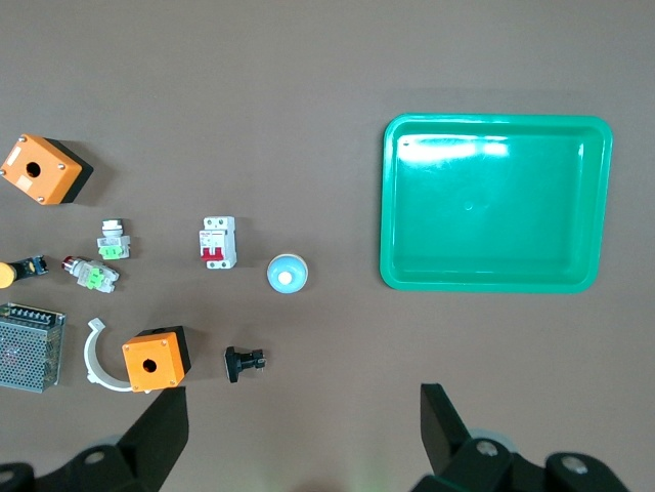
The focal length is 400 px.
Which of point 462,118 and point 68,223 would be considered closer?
point 462,118

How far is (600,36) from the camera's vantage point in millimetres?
576

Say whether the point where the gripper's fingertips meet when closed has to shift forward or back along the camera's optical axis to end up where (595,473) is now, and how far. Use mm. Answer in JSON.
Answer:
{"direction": "back", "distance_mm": 72}

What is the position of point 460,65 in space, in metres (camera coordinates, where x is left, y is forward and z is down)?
(-0.194, 0.587, -0.272)

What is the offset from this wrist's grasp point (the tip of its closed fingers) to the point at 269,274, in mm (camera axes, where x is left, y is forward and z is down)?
(82, 450, -19)

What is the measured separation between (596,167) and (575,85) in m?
0.127

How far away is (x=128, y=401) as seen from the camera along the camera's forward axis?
0.684 metres

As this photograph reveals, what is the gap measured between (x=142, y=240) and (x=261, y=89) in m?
0.306

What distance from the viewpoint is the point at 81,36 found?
1.951 feet

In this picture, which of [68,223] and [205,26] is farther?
[68,223]

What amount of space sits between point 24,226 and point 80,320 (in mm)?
178

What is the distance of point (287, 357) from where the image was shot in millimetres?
665

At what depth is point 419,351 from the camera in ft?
2.153

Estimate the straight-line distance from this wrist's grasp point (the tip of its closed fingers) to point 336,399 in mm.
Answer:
548

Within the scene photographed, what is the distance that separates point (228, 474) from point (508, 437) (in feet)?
1.622

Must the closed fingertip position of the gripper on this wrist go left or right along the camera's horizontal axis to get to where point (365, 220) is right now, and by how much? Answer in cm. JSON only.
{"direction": "right", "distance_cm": 6.8}

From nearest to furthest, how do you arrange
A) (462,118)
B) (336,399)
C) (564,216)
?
1. (462,118)
2. (564,216)
3. (336,399)

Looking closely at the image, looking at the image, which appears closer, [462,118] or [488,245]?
[462,118]

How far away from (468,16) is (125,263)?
0.655 m

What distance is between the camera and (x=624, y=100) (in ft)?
1.929

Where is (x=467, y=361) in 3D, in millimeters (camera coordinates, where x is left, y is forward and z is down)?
(-229, 657, 189)

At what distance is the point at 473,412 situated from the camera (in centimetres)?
67.1

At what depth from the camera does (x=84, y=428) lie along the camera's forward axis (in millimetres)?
694

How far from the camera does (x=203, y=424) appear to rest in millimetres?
688

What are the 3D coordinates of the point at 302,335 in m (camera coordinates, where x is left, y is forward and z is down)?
(0.045, 0.658, 0.146)

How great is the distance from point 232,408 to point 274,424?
7.8cm

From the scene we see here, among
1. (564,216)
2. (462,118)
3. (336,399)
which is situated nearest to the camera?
(462,118)
